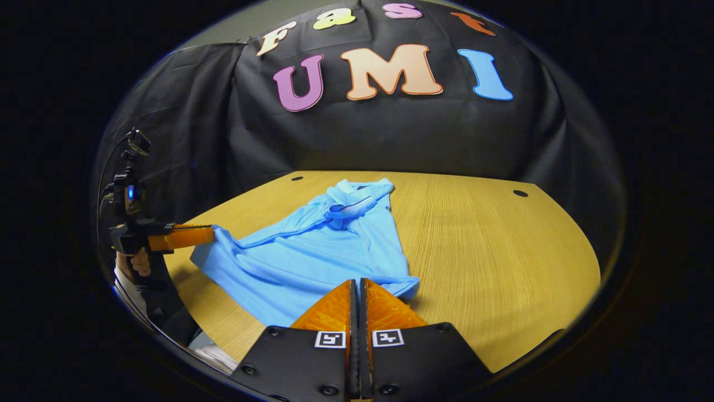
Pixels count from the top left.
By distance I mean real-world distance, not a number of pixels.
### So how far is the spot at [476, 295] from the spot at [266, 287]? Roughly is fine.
27 cm

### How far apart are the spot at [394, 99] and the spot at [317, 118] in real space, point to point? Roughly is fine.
32 cm

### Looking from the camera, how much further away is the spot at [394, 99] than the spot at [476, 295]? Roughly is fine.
37 cm

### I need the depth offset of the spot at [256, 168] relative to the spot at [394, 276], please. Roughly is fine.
62 cm

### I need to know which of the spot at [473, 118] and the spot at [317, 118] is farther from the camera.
the spot at [317, 118]

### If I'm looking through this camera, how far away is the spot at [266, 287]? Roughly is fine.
20 cm

